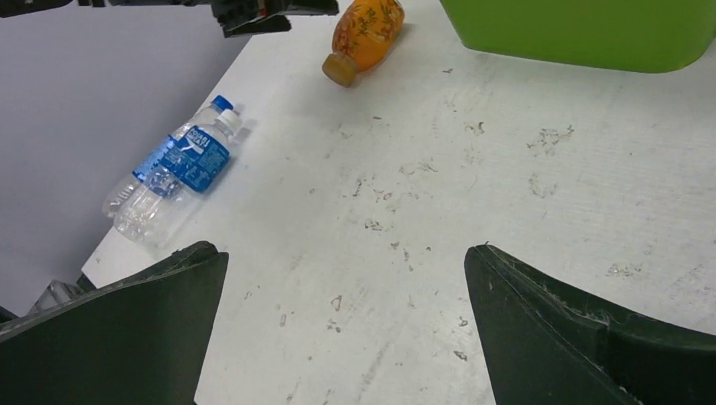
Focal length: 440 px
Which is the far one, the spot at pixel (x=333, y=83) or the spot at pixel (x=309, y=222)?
the spot at pixel (x=333, y=83)

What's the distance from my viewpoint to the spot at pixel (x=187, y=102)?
766mm

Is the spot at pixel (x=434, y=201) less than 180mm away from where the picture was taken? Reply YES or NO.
NO

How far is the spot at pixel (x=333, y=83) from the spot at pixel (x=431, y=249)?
296mm

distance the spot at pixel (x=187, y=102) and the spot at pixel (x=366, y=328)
585mm

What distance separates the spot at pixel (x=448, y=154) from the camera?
410mm

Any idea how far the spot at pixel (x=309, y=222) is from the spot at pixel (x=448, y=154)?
159mm

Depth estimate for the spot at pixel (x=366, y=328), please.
360mm

